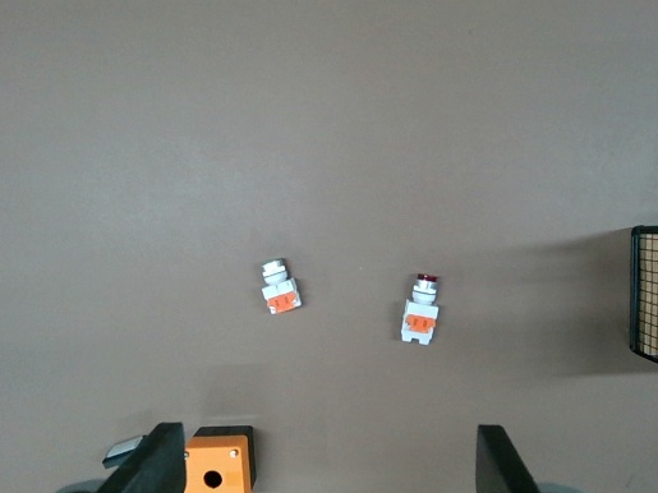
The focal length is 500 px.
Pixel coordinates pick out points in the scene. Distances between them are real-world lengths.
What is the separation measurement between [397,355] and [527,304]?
17.4cm

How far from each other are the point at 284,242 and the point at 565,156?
1.181 feet

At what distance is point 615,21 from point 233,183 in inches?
19.73

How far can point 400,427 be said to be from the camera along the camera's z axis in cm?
61.9

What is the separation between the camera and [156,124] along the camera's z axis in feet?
2.044

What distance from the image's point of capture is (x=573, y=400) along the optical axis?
0.601 meters

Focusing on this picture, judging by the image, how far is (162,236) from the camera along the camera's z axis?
0.629 m

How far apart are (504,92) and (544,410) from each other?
0.401 m

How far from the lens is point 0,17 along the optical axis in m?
0.630

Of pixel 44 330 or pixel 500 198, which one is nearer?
pixel 500 198

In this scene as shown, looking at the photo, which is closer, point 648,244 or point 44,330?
point 648,244

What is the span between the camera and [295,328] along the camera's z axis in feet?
2.043

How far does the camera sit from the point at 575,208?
59.1 cm

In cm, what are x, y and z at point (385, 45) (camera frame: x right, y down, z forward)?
(6.8, -24.1, 60.0)

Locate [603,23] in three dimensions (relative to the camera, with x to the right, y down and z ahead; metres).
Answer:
(0.330, -0.268, 0.580)

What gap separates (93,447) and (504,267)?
0.573 meters

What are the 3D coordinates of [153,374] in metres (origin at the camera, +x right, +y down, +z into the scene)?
(-0.222, 0.164, 0.638)

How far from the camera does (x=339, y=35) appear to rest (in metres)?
0.603

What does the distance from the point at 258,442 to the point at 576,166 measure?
529 millimetres

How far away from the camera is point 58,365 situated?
645mm

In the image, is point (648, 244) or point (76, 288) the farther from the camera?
point (76, 288)
